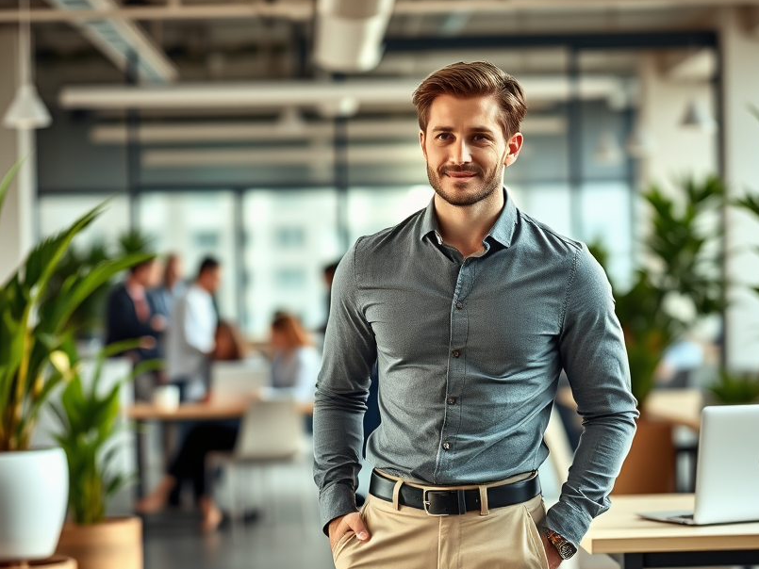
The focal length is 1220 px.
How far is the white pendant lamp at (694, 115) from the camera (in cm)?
1016.4
